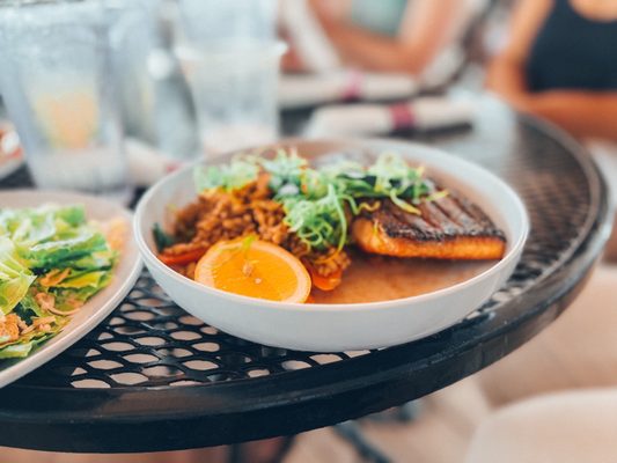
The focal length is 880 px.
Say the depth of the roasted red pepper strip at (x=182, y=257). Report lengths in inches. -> I'd estimate 21.2 inches.
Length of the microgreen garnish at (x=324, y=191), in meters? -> I make the microgreen garnish at (x=324, y=191) about 0.158 meters.
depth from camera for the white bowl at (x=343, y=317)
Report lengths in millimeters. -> That's 451 millimeters.
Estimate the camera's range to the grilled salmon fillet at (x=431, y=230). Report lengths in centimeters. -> The camera is 53.6 centimeters from the grilled salmon fillet at (x=431, y=230).
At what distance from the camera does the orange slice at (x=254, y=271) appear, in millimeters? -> 502 millimeters or so.
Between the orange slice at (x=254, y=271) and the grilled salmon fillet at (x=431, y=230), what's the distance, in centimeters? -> Approximately 11.4 centimeters.
